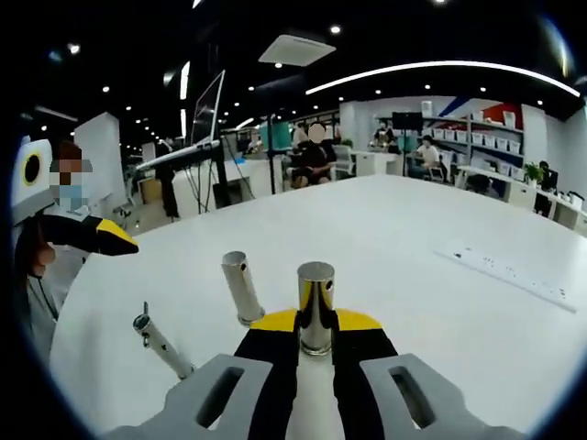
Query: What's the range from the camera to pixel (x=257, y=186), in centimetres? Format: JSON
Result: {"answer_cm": 198.5}
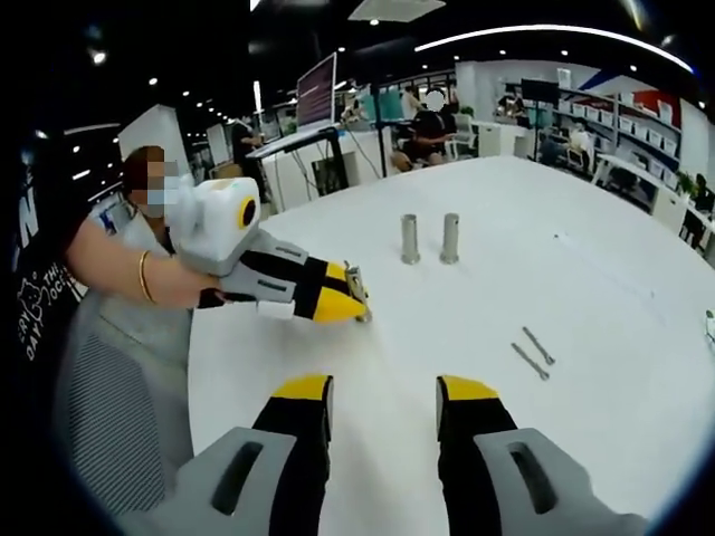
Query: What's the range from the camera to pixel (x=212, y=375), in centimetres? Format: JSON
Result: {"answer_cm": 20.4}
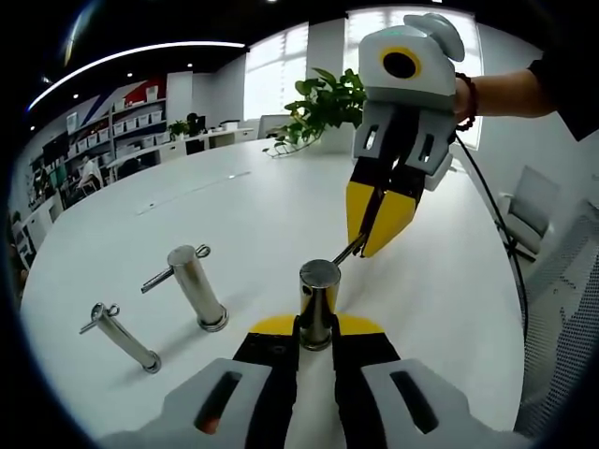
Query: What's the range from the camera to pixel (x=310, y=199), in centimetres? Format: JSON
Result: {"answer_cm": 32.9}
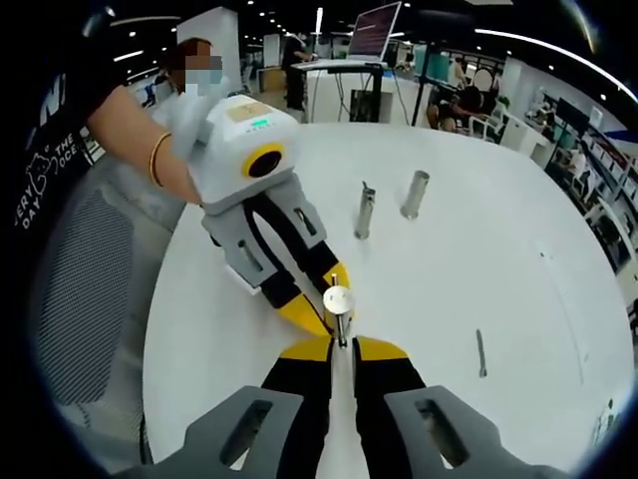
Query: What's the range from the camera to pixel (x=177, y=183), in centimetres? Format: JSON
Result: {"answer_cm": 13.1}
